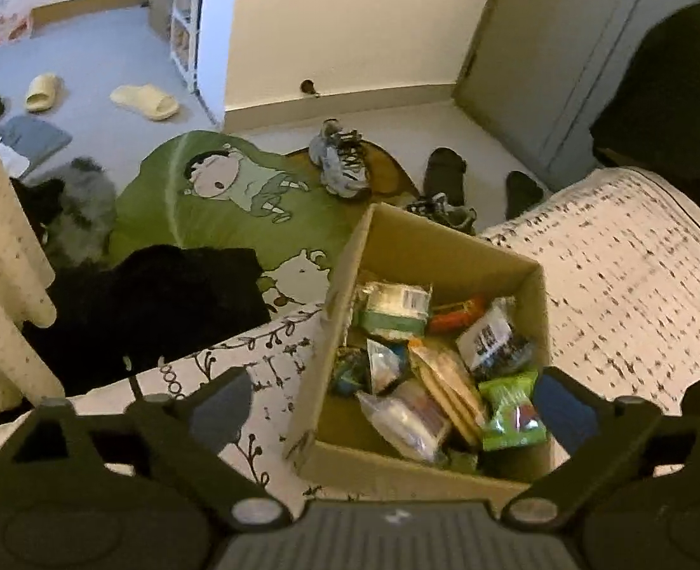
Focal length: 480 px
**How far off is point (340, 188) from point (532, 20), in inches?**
34.6 inches.

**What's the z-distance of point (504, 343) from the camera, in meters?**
0.328 meters.

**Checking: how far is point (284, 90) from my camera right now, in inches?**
51.1 inches.

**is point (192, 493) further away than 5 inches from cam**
No.

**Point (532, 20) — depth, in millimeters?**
1287 millimeters.

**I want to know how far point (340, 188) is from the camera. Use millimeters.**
1162 millimeters.

